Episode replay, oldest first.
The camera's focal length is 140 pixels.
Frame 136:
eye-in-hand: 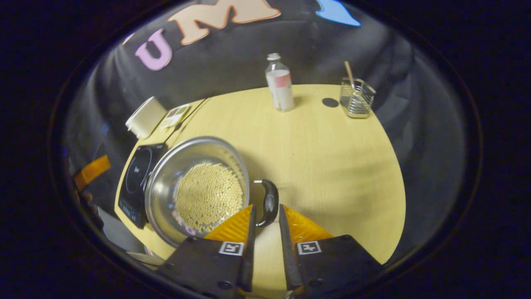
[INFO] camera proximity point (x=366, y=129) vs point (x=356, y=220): point (x=356, y=220)
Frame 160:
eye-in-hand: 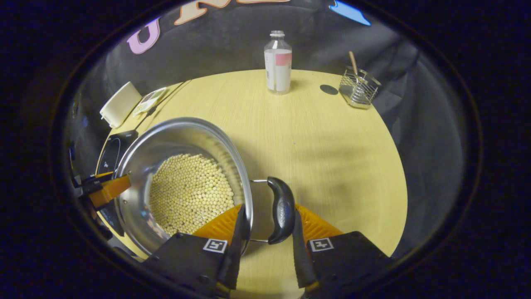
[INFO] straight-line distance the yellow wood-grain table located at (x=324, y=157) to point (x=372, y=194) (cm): 12.6
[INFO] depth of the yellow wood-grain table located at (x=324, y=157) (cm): 21.1
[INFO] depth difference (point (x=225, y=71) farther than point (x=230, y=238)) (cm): 31.0
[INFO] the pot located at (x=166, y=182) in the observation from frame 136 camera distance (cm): 24.9
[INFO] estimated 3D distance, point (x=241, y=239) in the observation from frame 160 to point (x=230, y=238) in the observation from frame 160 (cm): 1.3
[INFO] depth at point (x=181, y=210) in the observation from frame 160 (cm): 15.9
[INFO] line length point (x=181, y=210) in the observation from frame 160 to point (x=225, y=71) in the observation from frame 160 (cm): 49.4
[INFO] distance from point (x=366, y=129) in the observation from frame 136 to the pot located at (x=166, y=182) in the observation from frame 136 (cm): 53.5
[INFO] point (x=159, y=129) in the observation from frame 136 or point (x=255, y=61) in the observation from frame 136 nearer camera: point (x=255, y=61) in the observation from frame 136
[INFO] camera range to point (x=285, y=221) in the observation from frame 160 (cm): 10.1
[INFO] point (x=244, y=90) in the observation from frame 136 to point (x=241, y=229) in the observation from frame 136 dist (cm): 55.0
